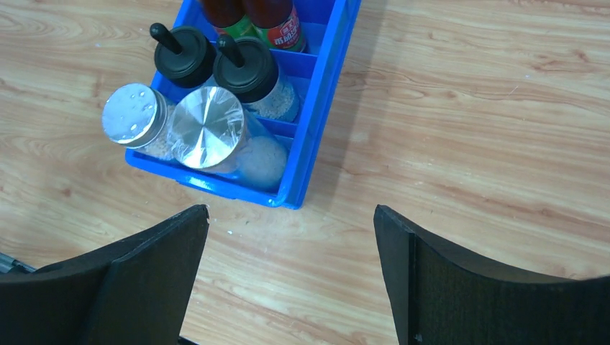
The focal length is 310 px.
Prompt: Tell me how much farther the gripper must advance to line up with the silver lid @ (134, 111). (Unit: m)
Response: Approximately 0.131 m

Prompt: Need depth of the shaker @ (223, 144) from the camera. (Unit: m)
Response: Approximately 0.237 m

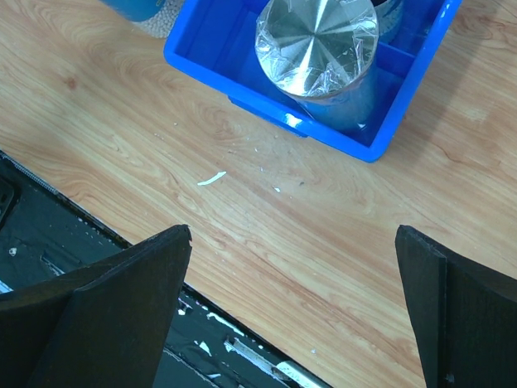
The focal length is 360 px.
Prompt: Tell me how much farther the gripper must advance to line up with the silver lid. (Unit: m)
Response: Approximately 0.111 m

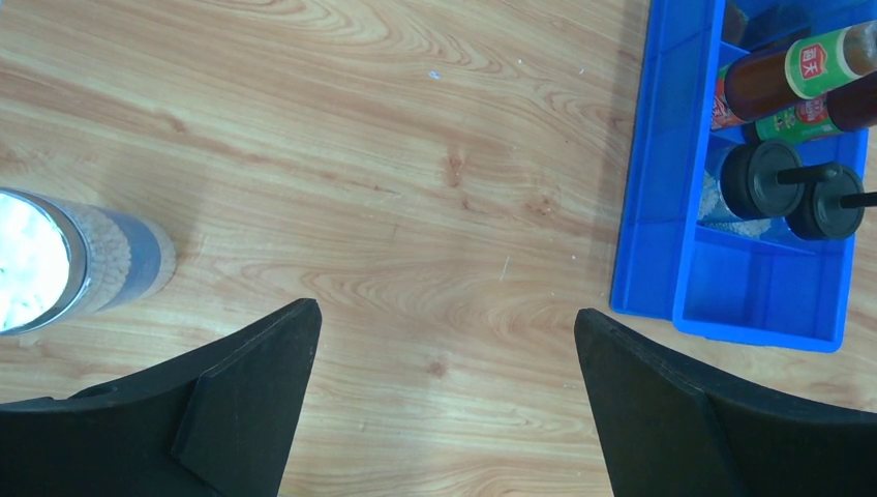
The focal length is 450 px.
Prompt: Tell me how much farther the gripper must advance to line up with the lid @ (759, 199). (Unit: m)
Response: Approximately 0.167 m

